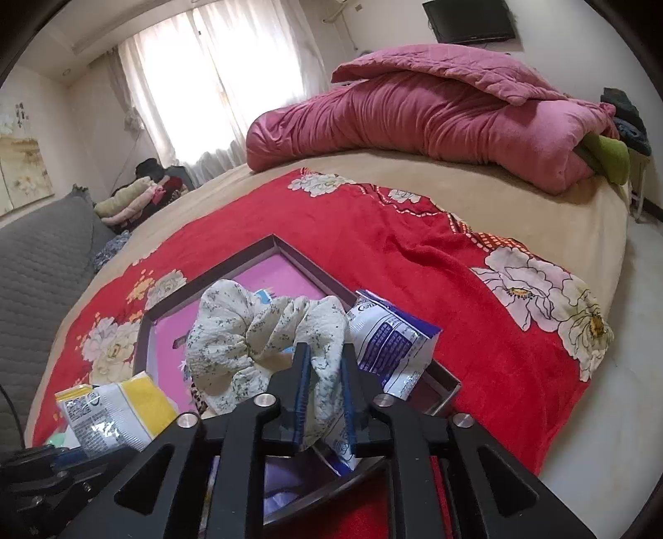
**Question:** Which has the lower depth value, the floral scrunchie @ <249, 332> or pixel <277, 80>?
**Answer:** The floral scrunchie @ <249, 332> is the nearer one.

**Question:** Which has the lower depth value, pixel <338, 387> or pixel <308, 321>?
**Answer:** Pixel <338, 387> is the nearer one.

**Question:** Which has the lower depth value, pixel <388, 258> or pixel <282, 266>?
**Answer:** Pixel <388, 258> is the nearer one.

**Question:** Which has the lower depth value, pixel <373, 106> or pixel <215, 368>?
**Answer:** Pixel <215, 368> is the nearer one.

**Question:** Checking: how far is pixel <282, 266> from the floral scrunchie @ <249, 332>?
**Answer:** Approximately 0.198 meters.

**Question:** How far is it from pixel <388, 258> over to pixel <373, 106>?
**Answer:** roughly 0.544 meters

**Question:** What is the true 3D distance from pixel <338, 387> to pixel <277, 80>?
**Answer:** About 3.162 meters, straight-line.

